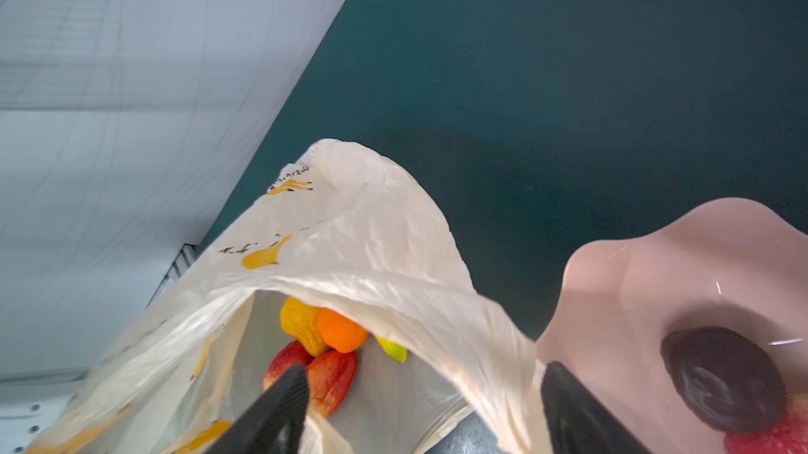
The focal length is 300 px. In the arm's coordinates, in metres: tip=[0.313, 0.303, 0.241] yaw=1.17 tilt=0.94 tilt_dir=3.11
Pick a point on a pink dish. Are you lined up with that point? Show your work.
Pink dish: at (728, 268)
Spot straight below the gripper: (461, 376)
Offset right in the picture ≈ 0.156 m
Offset up in the picture ≈ 0.062 m
Picture right, in the arm's axes = (cos(yaw), sin(yaw)) = (cos(1.17), sin(1.17)) = (0.390, 0.921)
Picture up, in the arm's axes = (-sin(yaw), cos(yaw)) = (-0.921, 0.390)
Move = offset right × picture right + offset up × picture up = 0.156 × (0.390, 0.921) + 0.062 × (-0.921, 0.390) = (0.004, 0.168) m
Goal = tip + move = (0.313, 0.303) + (0.004, 0.168) = (0.317, 0.471) m
Length of the move = √(0.004² + 0.168²) = 0.168 m
Lined up (within 0.02 m)? 0.168 ≥ 0.02, so no
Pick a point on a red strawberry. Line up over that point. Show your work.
Red strawberry: at (291, 351)
Spot straight below the gripper: (461, 376)
Offset right in the picture ≈ -0.282 m
Offset up in the picture ≈ 0.006 m
Picture right, in the arm's axes = (cos(yaw), sin(yaw)) = (cos(1.17), sin(1.17)) = (0.390, 0.921)
Picture up, in the arm's axes = (-sin(yaw), cos(yaw)) = (-0.921, 0.390)
Move = offset right × picture right + offset up × picture up = -0.282 × (0.390, 0.921) + 0.006 × (-0.921, 0.390) = (-0.116, -0.257) m
Goal = tip + move = (0.313, 0.303) + (-0.116, -0.257) = (0.197, 0.046) m
Length of the move = √((-0.116)² + (-0.257)²) = 0.282 m
Lined up already (within 0.02 m)? 0.282 ≥ 0.02, so no
